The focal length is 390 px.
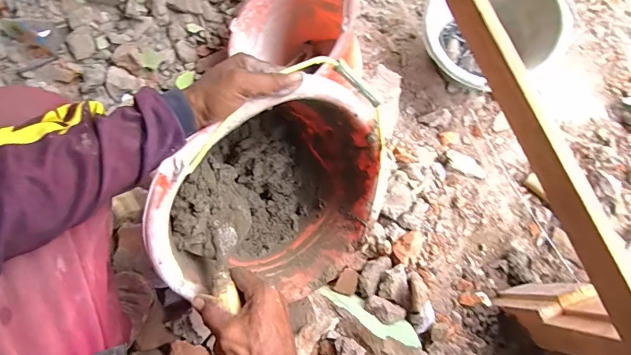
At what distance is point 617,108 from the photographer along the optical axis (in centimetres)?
89.3

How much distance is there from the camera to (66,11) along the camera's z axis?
711mm

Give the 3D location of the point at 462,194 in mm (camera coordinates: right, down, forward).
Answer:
(298, 36, 796)

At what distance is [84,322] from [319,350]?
1.173ft

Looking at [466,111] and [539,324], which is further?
[466,111]

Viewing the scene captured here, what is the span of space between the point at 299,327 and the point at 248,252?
144mm

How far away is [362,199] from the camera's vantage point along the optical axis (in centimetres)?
52.7

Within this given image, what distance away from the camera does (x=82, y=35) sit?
0.725 m

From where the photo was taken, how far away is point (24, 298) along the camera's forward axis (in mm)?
351

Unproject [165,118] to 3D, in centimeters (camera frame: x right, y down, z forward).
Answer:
(-13.7, -5.4, 35.8)

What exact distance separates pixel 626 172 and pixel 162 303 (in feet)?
3.155

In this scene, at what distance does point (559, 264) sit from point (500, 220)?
142 millimetres

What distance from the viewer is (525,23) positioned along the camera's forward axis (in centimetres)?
81.9

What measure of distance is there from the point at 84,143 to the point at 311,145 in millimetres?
335

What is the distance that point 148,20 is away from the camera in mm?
772

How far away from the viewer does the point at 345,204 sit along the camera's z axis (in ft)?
1.817

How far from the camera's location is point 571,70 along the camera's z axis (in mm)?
881

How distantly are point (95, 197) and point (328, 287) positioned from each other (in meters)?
0.451

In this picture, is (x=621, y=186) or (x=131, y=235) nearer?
(x=131, y=235)

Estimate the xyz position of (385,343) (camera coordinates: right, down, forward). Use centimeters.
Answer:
(10.6, 25.2, 59.2)

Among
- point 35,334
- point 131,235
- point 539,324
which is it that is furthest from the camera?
point 131,235

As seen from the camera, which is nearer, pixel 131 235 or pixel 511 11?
pixel 131 235

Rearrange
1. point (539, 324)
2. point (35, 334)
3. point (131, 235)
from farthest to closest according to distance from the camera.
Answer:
point (131, 235)
point (539, 324)
point (35, 334)
